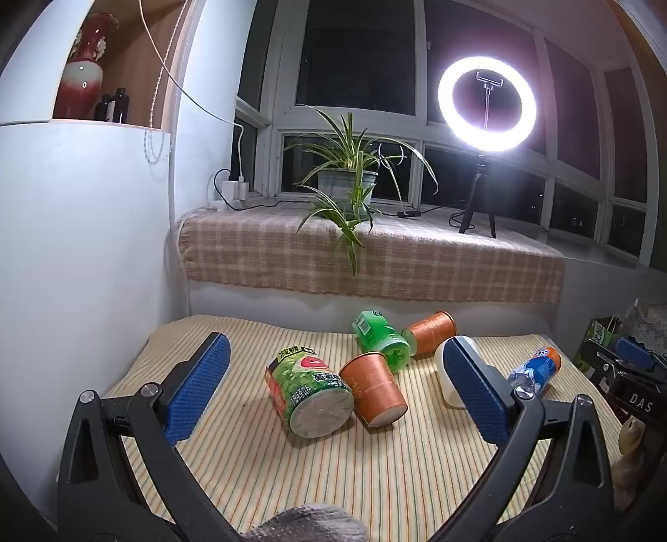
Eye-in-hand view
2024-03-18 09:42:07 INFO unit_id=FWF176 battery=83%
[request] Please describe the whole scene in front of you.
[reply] Several containers, including orange-brown cups and green ones, lie on a striped cloth in front of my gripper. Behind them, a ledge with a checked cover holds a potted plant with long thin leaves and a bright ring light on a tripod. The windows are dark, and a red vase stands on a shelf in the upper left.
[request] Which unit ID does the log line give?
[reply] FWF176
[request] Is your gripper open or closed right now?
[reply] My gripper is open.
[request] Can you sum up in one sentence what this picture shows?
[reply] It shows a gripper's two blue-padded jaws in front of a striped cloth scattered with cups and containers, with a plant and a lit ring light on a window ledge behind.
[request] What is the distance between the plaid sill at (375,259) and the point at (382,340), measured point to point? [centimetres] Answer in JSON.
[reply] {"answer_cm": 16.8}
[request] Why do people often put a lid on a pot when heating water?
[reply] A lid keeps heat and steam in, so the water boils sooner.
